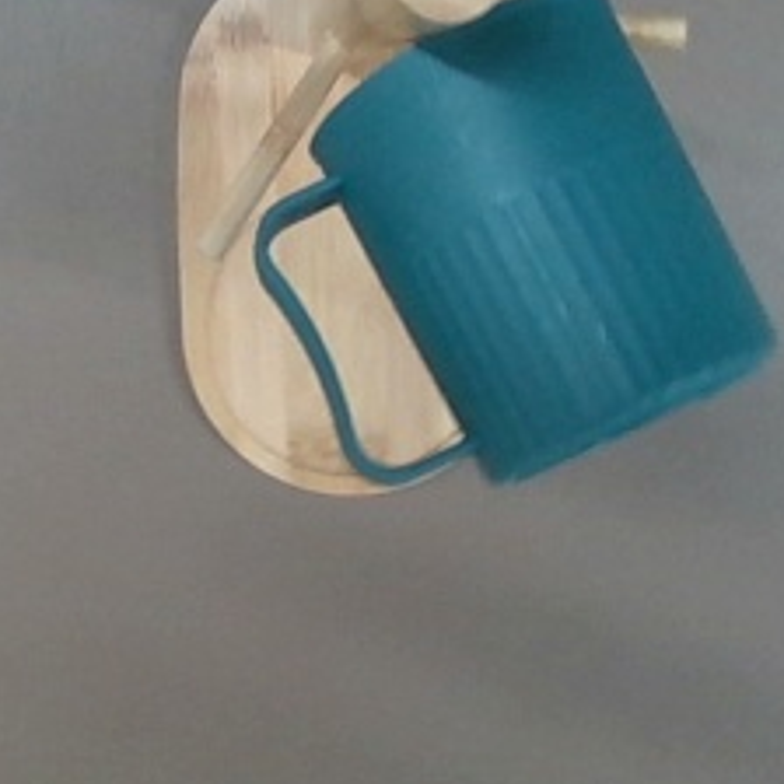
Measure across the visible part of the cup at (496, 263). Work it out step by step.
Real size ≈ 9.6 cm
Edge pixels: (398, 58), (586, 450)
Size in the image = sqrt((586 - 398)^2 + (450 - 58)^2) = 435 px
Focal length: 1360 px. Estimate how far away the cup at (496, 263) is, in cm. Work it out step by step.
Depth = focal length * real size / size in the image = 1360 * 9.6 / 435 = 30.0 cm
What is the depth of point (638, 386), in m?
0.292
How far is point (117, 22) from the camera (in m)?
0.529
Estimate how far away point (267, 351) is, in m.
0.547
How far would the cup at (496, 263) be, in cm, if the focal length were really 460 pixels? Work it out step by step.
Depth = focal length * real size / size in the image = 460 * 9.6 / 435 = 10.2 cm
